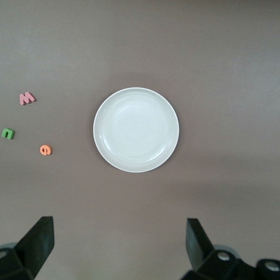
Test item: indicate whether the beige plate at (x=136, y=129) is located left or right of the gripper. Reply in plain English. Relative to the end effector, the beige plate at (x=136, y=129) falls on the right.
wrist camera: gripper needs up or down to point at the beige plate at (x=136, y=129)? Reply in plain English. In image space, the end effector points at the beige plate at (x=136, y=129) after moving up.
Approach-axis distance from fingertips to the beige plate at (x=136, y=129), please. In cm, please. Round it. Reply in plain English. Looking down the gripper's axis, the fingertips are behind the beige plate at (x=136, y=129) by 39 centimeters.
